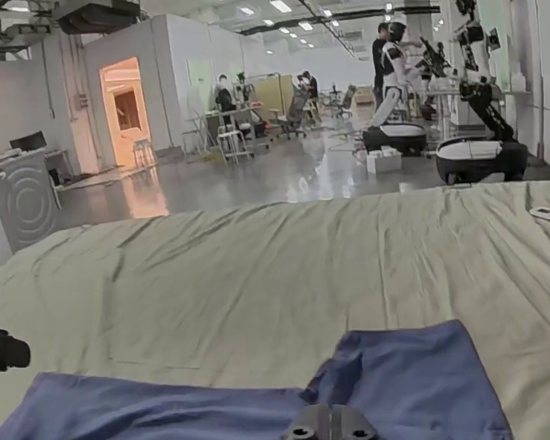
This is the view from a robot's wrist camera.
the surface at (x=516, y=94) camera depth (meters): 3.29
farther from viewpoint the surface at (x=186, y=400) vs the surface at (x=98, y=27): surface at (x=98, y=27)
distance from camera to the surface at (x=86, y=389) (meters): 0.46
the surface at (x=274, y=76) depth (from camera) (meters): 7.10
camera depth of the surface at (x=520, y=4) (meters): 2.84
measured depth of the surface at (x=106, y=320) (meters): 0.64
